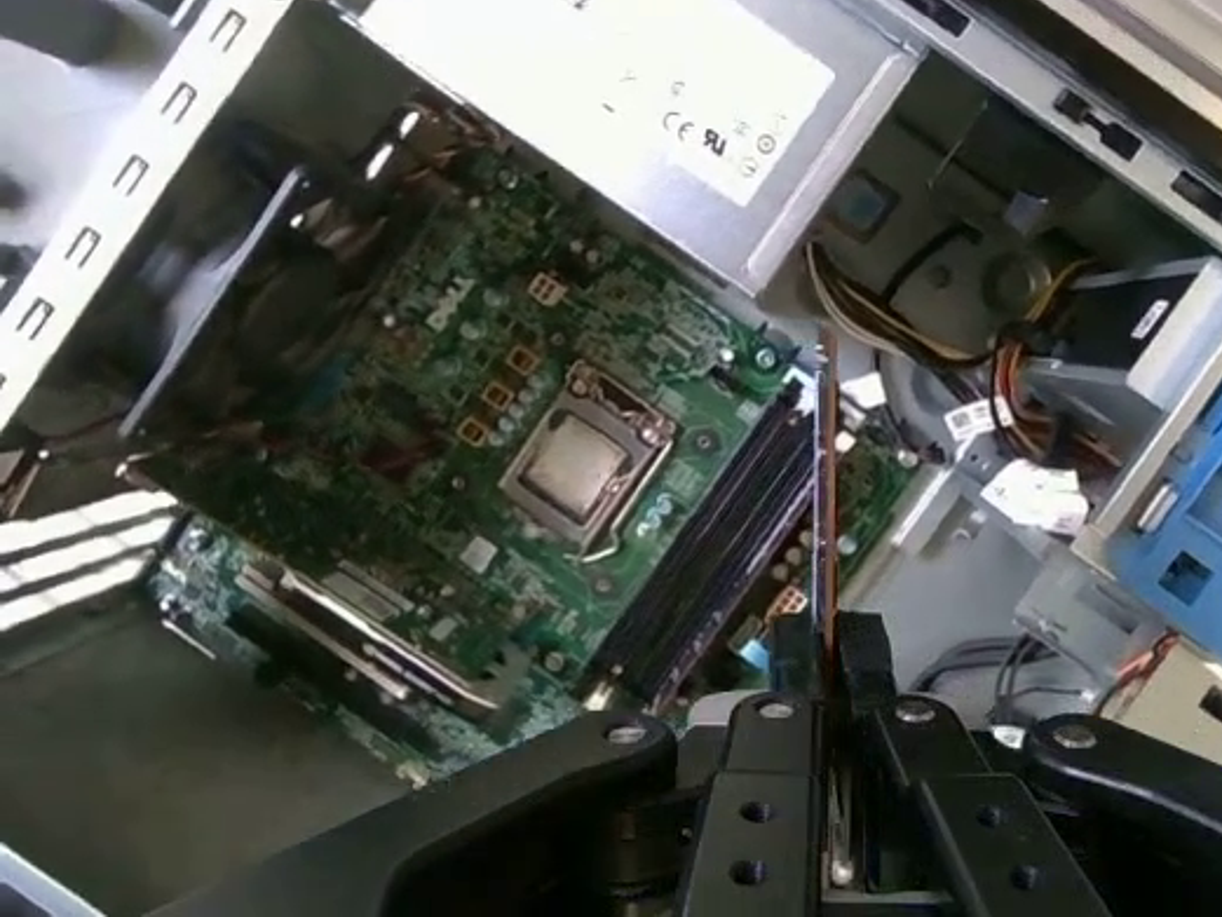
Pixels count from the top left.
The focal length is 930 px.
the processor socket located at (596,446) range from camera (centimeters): 39
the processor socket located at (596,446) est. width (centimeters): 5
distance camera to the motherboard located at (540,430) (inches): 15
